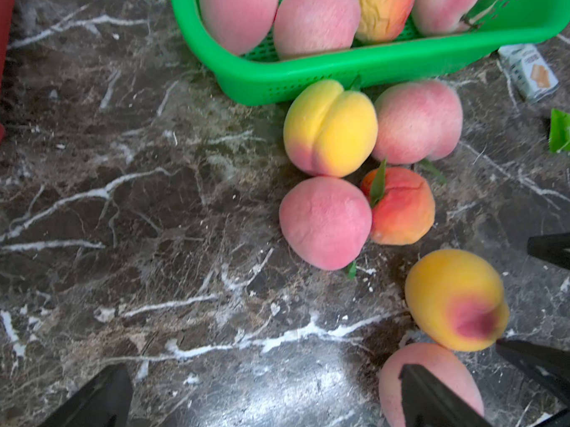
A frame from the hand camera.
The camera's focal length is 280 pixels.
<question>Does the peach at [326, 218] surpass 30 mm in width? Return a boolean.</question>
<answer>True</answer>
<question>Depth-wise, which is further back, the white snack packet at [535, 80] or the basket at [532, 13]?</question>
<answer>The white snack packet.</answer>
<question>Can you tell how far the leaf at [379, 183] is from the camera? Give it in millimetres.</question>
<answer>249 mm.</answer>
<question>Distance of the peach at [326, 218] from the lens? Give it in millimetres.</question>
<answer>221 mm.</answer>
